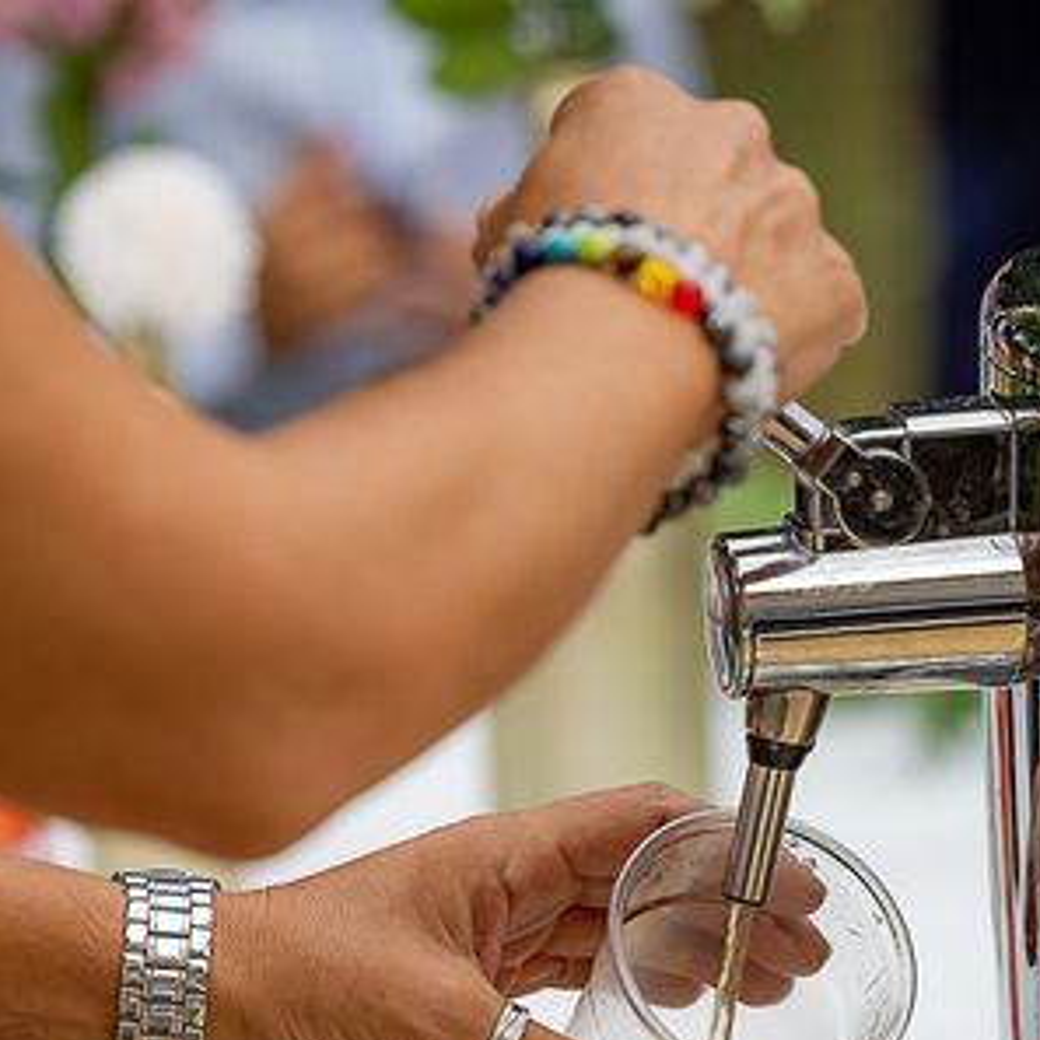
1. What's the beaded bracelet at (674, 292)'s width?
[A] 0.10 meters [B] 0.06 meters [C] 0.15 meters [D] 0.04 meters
B
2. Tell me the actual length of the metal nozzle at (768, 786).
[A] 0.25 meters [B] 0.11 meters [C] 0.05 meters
C
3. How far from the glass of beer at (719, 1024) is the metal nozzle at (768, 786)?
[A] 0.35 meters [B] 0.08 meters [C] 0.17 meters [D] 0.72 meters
B
